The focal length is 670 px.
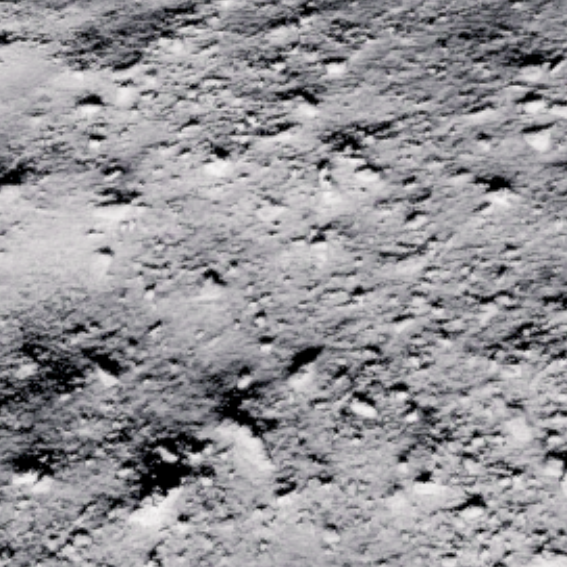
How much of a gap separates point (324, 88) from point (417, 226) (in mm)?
665

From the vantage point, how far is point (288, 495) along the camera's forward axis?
162 centimetres

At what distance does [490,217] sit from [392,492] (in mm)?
772

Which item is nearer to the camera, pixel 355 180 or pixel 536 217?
pixel 536 217

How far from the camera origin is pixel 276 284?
6.28ft

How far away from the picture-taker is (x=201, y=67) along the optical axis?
243 centimetres

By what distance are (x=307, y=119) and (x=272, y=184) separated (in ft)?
0.90

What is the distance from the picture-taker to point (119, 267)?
2.09m

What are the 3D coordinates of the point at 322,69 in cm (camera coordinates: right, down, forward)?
(14, -76, 228)

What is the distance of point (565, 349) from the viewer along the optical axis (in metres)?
1.60

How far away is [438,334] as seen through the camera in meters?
1.71

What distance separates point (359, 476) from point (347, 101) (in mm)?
1204

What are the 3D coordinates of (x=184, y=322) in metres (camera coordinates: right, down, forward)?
(-0.28, 0.10, 1.94)

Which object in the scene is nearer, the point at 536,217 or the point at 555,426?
the point at 555,426

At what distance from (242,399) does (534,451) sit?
71cm

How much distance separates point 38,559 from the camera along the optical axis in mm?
1721

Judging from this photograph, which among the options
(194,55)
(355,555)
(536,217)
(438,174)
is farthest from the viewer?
(194,55)

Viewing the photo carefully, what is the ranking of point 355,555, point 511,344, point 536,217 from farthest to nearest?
point 536,217
point 511,344
point 355,555

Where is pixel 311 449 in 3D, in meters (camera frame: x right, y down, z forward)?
(0.07, 0.38, 1.66)

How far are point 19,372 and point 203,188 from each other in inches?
30.5

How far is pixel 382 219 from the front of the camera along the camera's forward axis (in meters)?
1.92

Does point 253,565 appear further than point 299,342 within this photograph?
No

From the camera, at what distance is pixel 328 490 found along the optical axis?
5.25 feet
